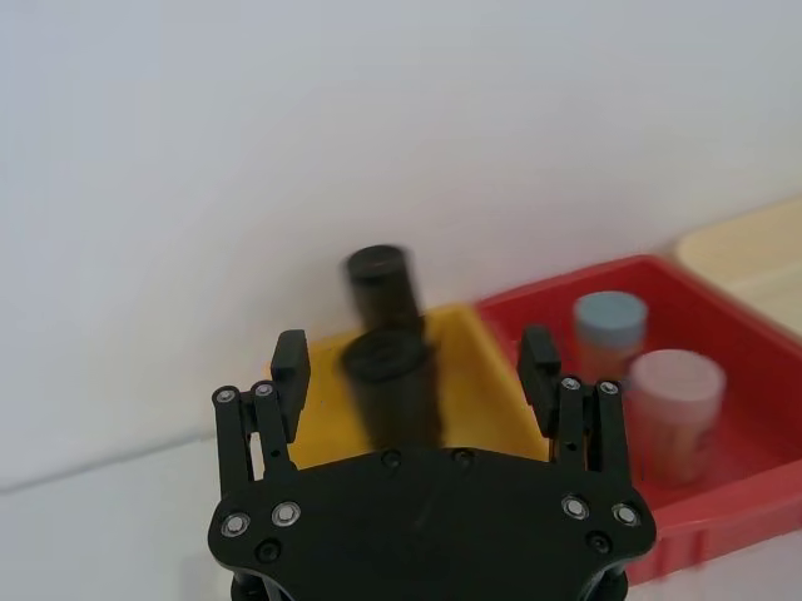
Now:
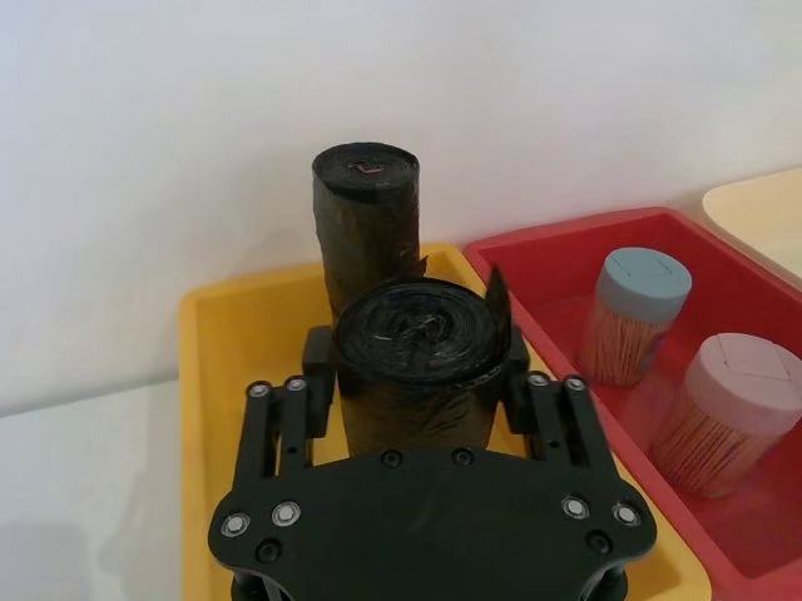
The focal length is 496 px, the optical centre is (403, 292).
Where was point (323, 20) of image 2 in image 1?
[351, 168]
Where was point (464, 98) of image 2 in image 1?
[458, 198]
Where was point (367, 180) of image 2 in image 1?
[377, 270]
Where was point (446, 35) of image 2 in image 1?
[437, 160]
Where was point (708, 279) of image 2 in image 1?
[681, 311]
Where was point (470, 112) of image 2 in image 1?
[465, 207]
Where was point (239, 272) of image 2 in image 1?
[312, 338]
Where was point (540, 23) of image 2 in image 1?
[507, 139]
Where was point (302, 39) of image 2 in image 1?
[339, 182]
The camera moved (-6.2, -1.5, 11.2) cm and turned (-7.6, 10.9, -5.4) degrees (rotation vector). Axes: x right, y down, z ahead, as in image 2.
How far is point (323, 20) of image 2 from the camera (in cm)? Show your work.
In image 1: (351, 168)
Lens distortion: small
Corrected for the turn = (351, 168) rotated by (7.6, -10.9, 5.4) degrees = (264, 79)
Parallax in x = 264 - 323 = -59 px
Pixels from centre = 264 - 403 = -139 px
Depth = (focal length × move right - pixels from centre × move ahead) / parallax = (496 × (-6.2) - (-139) × 11.2) / (-59) = (-3075.2 - (-1556.8)) / (-59) = -1518.4 / (-59) = 25.7 cm
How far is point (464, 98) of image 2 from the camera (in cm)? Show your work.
In image 1: (458, 198)
Lens distortion: small
Corrected for the turn = (458, 198) rotated by (7.6, -10.9, 5.4) degrees = (376, 130)
Parallax in x = 376 - 464 = -88 px
Pixels from centre = 376 - 403 = -27 px
Depth = (focal length × move right - pixels from centre × move ahead) / parallax = (496 × (-6.2) - (-27) × 11.2) / (-88) = (-3075.2 - (-302.4)) / (-88) = -2772.8 / (-88) = 31.5 cm
